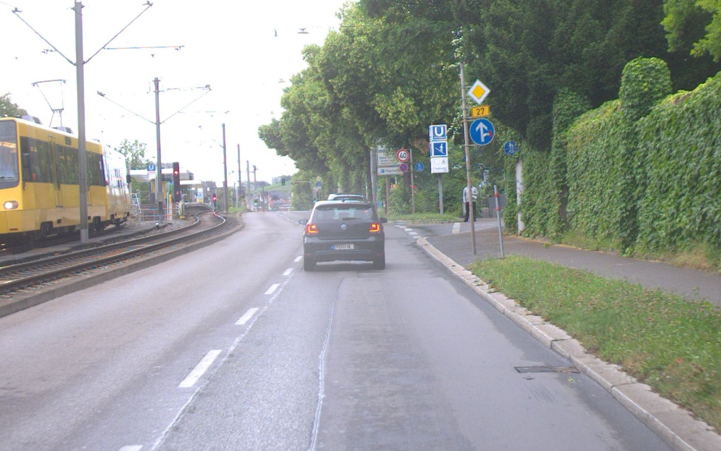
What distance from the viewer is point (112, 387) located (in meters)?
13.2

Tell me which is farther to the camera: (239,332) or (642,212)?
(642,212)

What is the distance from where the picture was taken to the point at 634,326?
14802 mm

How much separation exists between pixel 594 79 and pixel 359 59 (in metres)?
38.7

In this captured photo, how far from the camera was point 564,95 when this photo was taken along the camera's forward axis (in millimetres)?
37919

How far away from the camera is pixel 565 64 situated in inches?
1542

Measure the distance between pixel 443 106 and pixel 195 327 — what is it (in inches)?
2254

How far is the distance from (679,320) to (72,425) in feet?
19.8

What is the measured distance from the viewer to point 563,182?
40075mm

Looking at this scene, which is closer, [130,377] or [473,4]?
[130,377]

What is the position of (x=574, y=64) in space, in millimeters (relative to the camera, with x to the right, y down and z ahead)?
(5182, -3866, 38496)

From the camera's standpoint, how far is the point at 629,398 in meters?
11.3

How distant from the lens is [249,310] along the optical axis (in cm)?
2185

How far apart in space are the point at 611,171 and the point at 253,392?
21696 mm

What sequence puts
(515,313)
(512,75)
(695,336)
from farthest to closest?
(512,75) > (515,313) > (695,336)

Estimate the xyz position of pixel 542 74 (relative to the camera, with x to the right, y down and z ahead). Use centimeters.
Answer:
(434, -359, 3808)

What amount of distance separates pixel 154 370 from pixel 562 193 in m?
26.9

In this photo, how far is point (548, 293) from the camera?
20.6 metres

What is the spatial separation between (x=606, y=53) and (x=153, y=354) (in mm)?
23384

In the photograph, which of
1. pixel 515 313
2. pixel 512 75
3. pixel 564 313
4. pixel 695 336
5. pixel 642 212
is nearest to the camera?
pixel 695 336

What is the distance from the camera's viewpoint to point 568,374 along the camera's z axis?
13.7 meters

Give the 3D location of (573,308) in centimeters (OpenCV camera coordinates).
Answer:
(228, 88, 1705)
